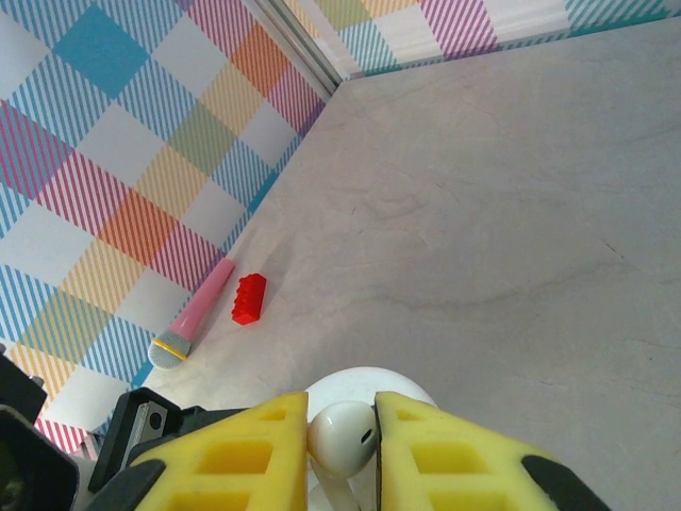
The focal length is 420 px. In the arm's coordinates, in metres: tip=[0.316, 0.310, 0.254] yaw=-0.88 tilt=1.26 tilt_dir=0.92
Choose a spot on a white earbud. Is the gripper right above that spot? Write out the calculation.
White earbud: at (343, 434)
Spot straight below the gripper: (342, 414)
Offset right in the picture ≈ 0.006 m
Offset up in the picture ≈ -0.007 m
Picture right, in the arm's axes = (cos(yaw), sin(yaw)) = (cos(-0.88), sin(-0.88)) = (0.637, -0.771)
Picture up, in the arm's axes = (-sin(yaw), cos(yaw)) = (0.771, 0.637)
Move = offset right × picture right + offset up × picture up = 0.006 × (0.637, -0.771) + (-0.007) × (0.771, 0.637) = (-0.002, -0.009) m
Target = tip + move = (0.316, 0.310) + (-0.002, -0.009) = (0.314, 0.301) m
Length of the move = √((-0.002)² + (-0.009)²) = 0.009 m
Lined up (within 0.02 m)? 0.009 < 0.02, so yes
